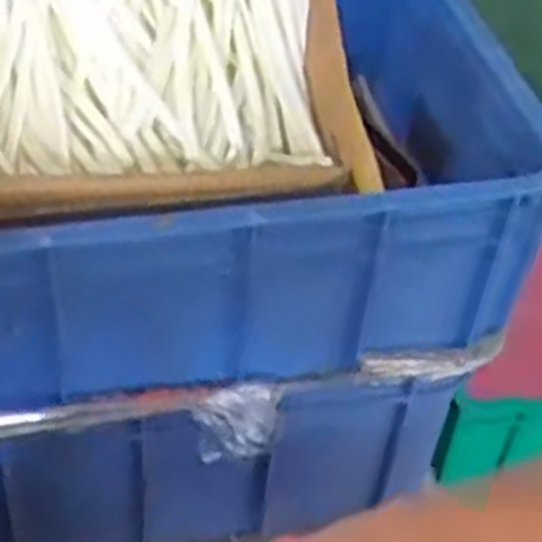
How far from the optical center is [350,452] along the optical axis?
0.958 meters

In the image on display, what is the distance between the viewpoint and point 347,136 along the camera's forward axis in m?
0.903

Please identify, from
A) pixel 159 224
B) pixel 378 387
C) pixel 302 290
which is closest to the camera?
pixel 159 224

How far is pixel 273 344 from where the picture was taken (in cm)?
82.9

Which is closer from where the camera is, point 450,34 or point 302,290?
point 302,290

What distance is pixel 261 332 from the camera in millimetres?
819

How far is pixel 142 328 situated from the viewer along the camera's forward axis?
31.25 inches

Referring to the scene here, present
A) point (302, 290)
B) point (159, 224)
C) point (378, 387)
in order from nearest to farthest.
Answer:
point (159, 224) < point (302, 290) < point (378, 387)

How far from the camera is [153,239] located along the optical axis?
28.39 inches

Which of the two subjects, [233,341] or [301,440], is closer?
[233,341]

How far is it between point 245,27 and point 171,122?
124 mm

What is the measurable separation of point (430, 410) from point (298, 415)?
0.470 ft

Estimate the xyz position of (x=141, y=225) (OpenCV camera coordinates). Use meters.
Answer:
(-0.086, -0.030, 0.718)

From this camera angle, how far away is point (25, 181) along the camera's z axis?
716 mm

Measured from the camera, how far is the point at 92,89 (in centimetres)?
82.1

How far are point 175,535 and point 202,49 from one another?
0.444 meters

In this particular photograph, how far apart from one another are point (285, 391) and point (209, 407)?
65 mm

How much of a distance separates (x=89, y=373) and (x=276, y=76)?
0.269 metres

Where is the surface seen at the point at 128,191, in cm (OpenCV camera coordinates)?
(-9.7, -5.4, 73.1)

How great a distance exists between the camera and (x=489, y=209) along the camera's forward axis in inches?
29.58

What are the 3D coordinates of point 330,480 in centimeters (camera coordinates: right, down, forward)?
(5.4, 18.9, 98.7)

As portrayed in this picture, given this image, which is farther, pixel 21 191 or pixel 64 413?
pixel 64 413

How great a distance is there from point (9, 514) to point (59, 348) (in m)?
0.195
